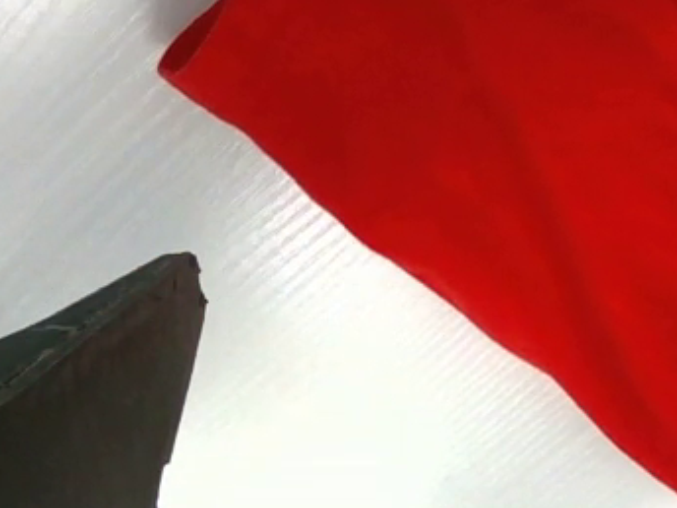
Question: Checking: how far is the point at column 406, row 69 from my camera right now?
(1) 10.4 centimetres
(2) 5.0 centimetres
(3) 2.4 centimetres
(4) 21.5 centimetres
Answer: 4

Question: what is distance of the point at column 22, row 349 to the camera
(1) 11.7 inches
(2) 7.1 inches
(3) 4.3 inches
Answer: 3

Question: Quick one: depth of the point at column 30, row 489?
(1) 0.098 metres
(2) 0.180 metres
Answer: 1

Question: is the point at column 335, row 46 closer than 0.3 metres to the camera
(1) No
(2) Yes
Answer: 2

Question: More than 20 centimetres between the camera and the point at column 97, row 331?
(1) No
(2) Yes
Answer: 1

